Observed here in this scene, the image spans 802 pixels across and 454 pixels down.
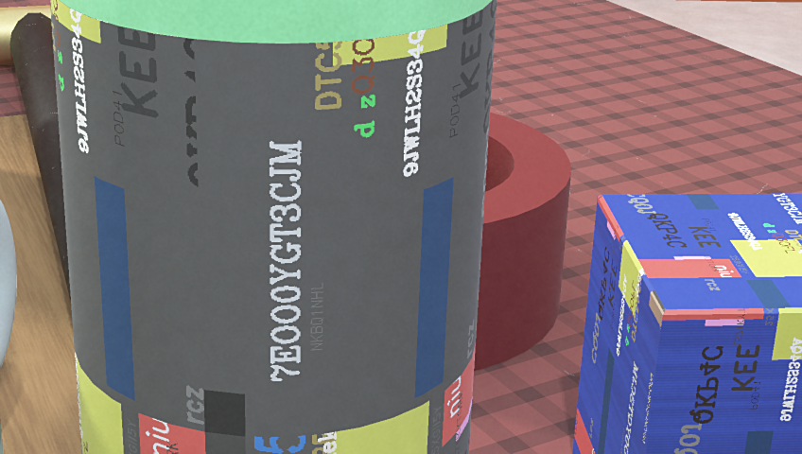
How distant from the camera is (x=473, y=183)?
245 millimetres

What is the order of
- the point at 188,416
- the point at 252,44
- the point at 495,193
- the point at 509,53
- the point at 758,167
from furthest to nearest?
the point at 509,53, the point at 758,167, the point at 495,193, the point at 188,416, the point at 252,44

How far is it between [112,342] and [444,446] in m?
0.063

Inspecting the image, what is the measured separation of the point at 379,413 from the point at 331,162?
49mm

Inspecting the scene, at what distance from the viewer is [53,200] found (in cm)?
48.1

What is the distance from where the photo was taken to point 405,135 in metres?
0.225

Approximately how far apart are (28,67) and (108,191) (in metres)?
0.389

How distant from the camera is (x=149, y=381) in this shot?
240mm

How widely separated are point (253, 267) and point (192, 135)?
23 mm

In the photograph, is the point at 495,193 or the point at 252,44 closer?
the point at 252,44

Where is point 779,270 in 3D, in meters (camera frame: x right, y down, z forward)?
(0.084, 0.010, 0.316)

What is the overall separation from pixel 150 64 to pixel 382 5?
36 mm

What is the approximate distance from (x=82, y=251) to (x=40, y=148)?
29.4 centimetres

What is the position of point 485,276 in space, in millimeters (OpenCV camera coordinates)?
(24, 14, 412)

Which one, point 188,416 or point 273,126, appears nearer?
point 273,126

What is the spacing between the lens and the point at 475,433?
393mm

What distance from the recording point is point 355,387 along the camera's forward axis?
239 millimetres

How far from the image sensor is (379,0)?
0.213 m

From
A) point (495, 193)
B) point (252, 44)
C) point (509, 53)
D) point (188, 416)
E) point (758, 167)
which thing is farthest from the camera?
point (509, 53)

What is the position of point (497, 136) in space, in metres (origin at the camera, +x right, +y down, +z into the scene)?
(0.032, -0.030, 0.469)

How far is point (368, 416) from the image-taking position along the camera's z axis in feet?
0.795

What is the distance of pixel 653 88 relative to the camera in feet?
2.206

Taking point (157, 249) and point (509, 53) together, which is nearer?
point (157, 249)
